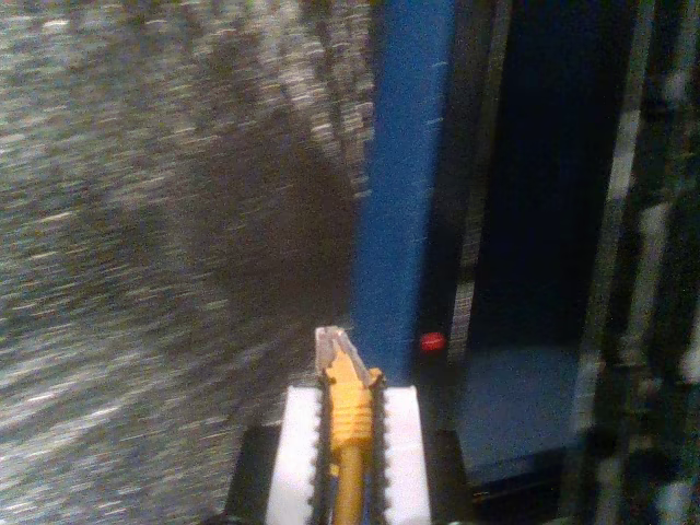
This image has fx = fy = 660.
**distance from camera to the point at (70,404)?**
approximately 0.269 m

**Where along the depth axis is the point at (640,240), counting from the camera?**
approximately 0.287 m

**depth from camera for the point at (628,200)**
approximately 0.293 m

**What's the camera depth reading for the point at (71,347)?**
approximately 0.266 m

**Along the viewing direction, how far away is the point at (139,275)?**
approximately 0.277 m

**Please estimate how far the point at (139,275) lies from the point at (640,240).**
approximately 0.212 m

**What's the camera depth reading for the point at (677,130)?**
approximately 0.276 m

**Estimate how far from the lens the point at (94,486) is.**
approximately 0.279 m

